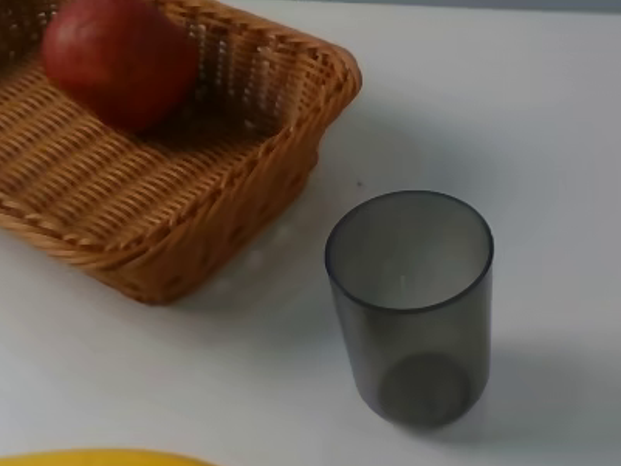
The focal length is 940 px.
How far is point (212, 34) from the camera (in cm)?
54.4
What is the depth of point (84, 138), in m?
0.554
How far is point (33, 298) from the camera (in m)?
0.485
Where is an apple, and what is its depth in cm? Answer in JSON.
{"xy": [113, 56], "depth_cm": 50.8}
